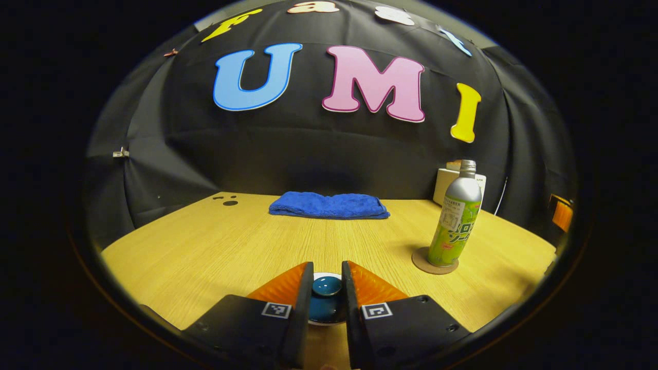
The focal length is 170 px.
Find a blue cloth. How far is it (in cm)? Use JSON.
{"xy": [302, 204], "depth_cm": 49.7}
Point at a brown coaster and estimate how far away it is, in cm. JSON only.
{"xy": [419, 257], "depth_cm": 24.2}
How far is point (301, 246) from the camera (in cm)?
29.5
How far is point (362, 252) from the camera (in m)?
0.284
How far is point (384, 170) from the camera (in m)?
0.605
